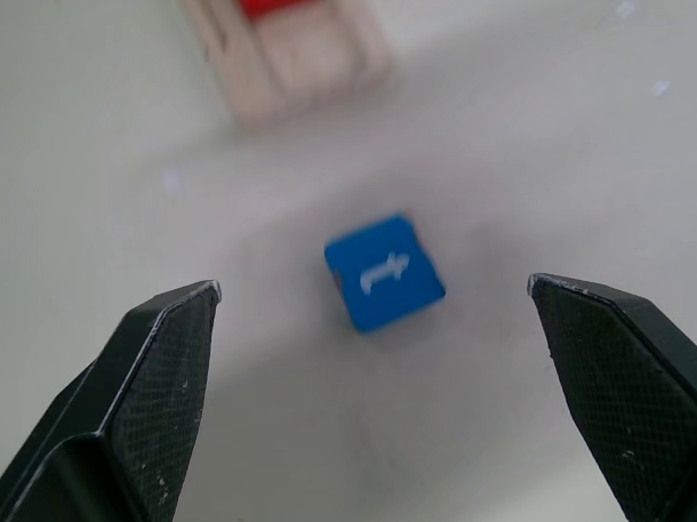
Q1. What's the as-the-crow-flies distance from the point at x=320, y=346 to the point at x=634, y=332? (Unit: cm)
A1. 9.0 centimeters.

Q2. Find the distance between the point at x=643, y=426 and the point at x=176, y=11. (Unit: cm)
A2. 18.8 centimeters.

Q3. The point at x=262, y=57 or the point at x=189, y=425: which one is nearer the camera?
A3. The point at x=189, y=425.

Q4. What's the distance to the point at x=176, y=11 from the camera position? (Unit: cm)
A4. 16.5 centimeters.

